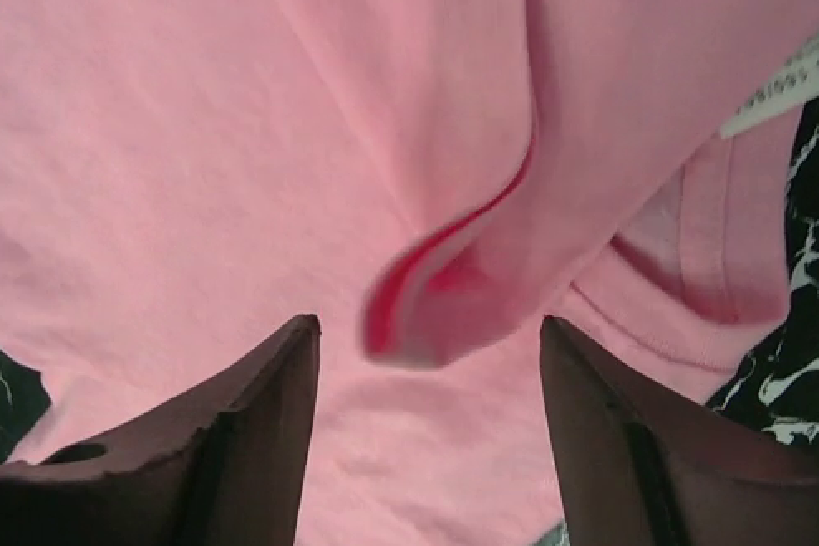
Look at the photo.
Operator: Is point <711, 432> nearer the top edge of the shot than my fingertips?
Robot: No.
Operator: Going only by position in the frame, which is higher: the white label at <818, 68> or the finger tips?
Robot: The white label at <818, 68> is higher in the frame.
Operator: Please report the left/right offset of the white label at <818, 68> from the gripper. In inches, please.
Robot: 3.6 in to the right, approximately.
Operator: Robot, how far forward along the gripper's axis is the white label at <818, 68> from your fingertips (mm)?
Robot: The white label at <818, 68>: 47 mm.
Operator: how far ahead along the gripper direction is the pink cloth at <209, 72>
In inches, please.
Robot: That'd be 3.8 in.
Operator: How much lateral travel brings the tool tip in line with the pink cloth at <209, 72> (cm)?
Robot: Something like 7.1 cm to the left.
